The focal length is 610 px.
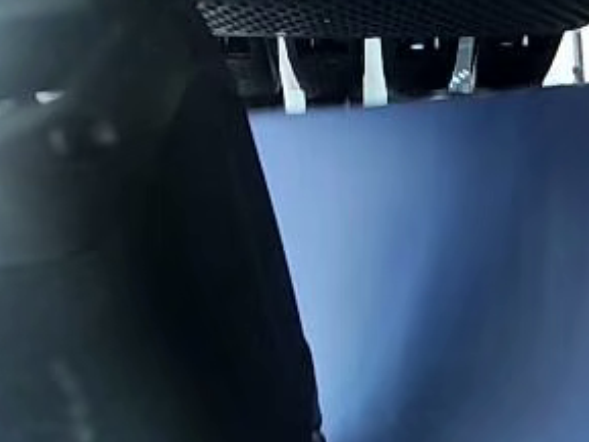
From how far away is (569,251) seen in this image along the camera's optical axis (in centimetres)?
9.5

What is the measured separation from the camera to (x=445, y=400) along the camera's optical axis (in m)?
0.10

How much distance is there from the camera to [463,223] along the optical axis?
3.88 inches

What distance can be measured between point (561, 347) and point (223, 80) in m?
0.07

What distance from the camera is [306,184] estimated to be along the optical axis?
10.5cm

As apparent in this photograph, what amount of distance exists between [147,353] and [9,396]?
0.039ft

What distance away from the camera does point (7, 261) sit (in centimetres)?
5.1

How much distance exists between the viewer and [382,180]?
101 millimetres

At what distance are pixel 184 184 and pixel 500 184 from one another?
0.06 metres

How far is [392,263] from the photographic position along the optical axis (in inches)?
4.00

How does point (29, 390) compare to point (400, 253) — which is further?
point (400, 253)

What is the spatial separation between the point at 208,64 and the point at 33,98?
0.02m

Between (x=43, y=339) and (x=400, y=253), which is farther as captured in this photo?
(x=400, y=253)

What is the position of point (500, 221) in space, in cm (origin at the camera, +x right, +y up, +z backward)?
(3.4, 0.0, -9.7)

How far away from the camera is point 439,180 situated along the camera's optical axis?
0.326ft

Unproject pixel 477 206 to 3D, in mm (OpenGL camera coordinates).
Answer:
(30, 3, -98)

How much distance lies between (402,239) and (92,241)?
0.196 ft

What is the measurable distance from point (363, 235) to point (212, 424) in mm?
46

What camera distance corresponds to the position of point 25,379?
5.7 cm

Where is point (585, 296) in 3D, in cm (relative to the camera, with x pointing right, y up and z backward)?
(4.7, -1.2, -9.5)
